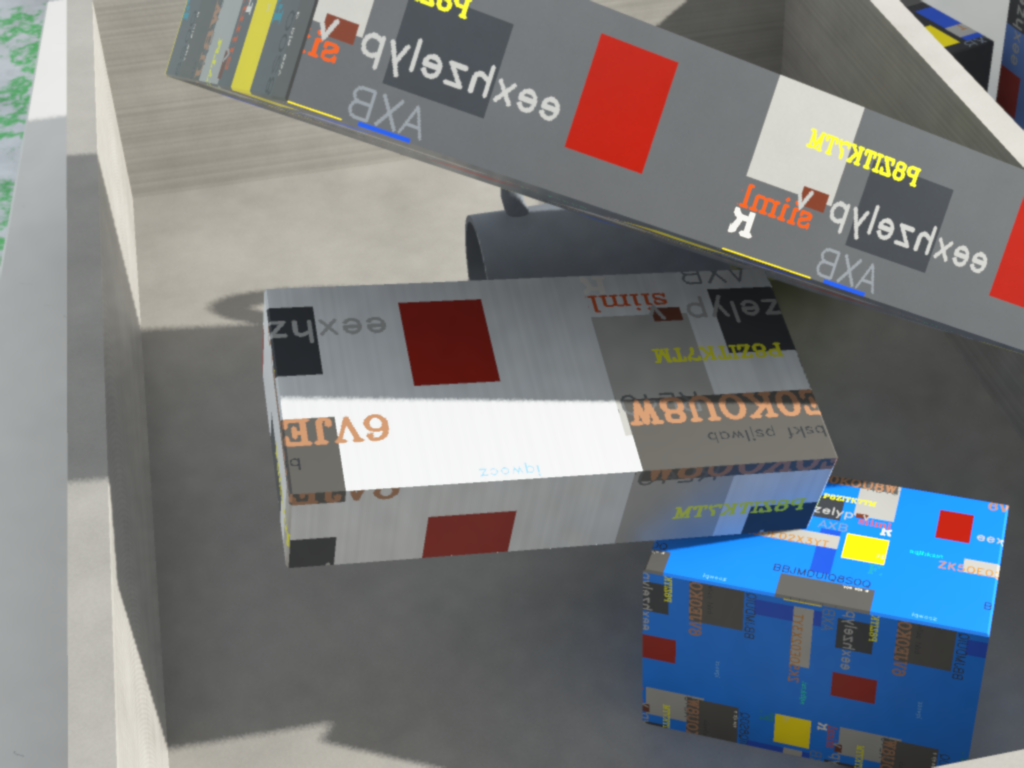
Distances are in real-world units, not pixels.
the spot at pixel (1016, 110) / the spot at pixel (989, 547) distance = 0.413 m.
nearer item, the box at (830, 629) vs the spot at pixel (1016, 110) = The box at (830, 629).
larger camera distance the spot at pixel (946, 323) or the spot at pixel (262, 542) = The spot at pixel (262, 542).
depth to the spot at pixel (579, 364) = 0.579 m.
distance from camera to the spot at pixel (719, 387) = 0.580 m.
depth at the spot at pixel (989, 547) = 0.584 m.
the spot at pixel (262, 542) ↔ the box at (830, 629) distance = 0.256 m.
